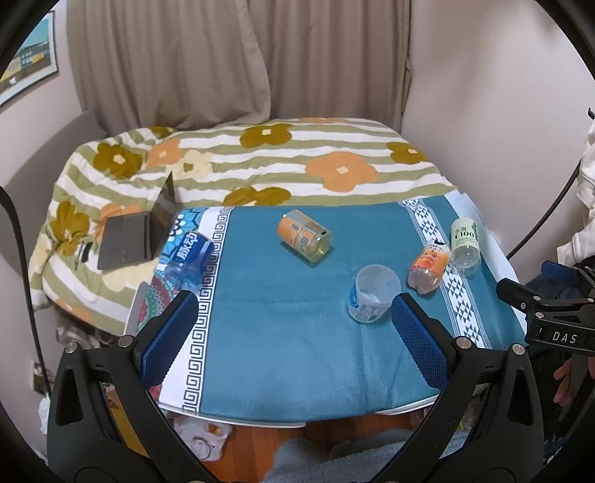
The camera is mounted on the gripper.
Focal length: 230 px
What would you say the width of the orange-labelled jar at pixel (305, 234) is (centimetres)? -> approx. 5.8 cm
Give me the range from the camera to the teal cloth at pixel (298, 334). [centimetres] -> approx. 30.1 cm
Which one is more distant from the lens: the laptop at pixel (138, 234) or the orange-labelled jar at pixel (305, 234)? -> the laptop
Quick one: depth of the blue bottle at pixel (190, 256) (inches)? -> approx. 12.8 in
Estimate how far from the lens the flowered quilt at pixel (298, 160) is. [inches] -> approx. 36.8 in
